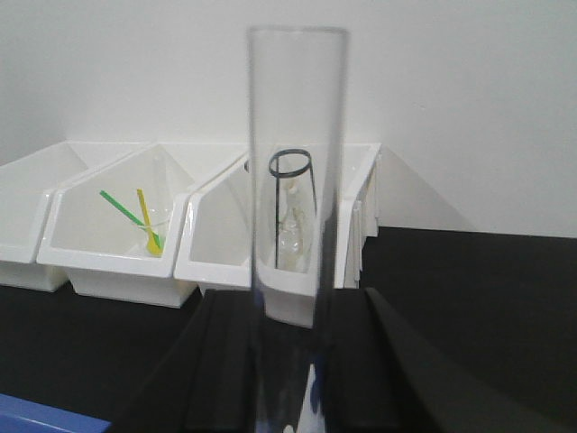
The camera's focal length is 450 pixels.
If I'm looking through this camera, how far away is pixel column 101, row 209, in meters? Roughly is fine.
Roughly 0.52 m

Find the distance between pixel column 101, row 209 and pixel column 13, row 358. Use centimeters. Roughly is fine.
Roughly 18 cm

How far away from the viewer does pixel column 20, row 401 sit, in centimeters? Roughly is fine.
Roughly 32 cm

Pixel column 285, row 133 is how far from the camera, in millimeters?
Roughly 91 mm

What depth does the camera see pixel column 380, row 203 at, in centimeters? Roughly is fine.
Roughly 57 cm

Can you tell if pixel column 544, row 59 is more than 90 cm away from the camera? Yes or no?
No

